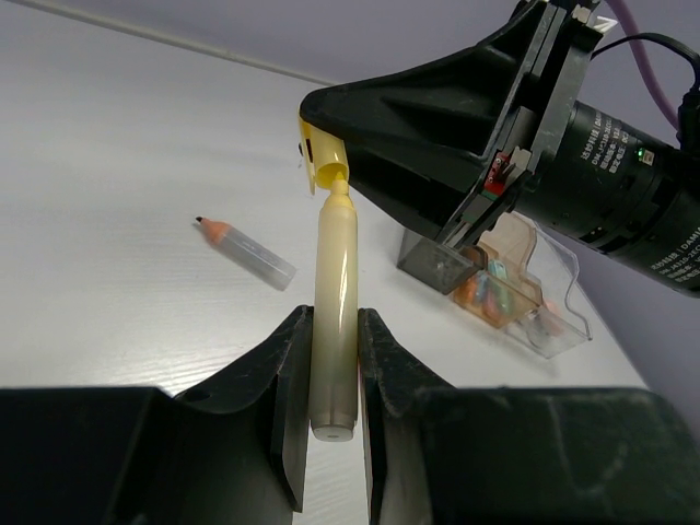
The point at <304, 253> lies at roughly 44 cm from the camera.
The point at <374, 138> lies at a distance from the point at <225, 205> of about 28 cm.
The z-distance from the camera to the point at <298, 363> is 9 cm.
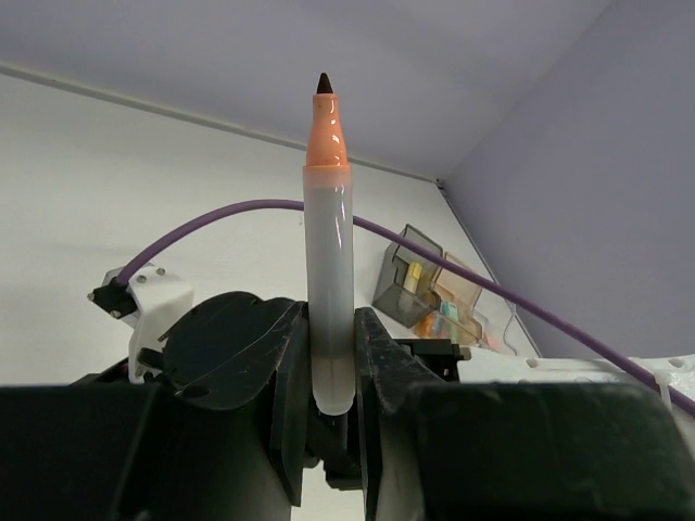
The point at <477, 163> lies at roughly 103 cm from the camera.
The point at <365, 337> lies at a distance from the point at <459, 200> of about 101 cm.
The z-distance from the camera to the point at <459, 200> is 107 cm.
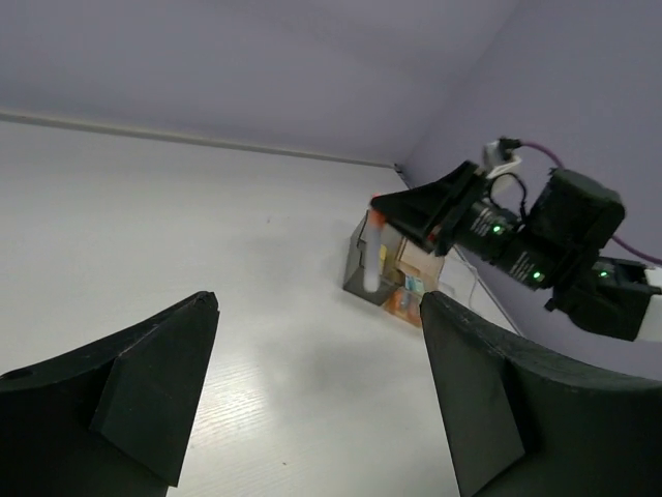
The point at <72, 47> lies at roughly 57 cm from the camera.
The point at <164, 173> lies at a distance from the point at <241, 278> of about 22 cm.
The z-distance from the camera to the point at <425, 210> is 44 cm.
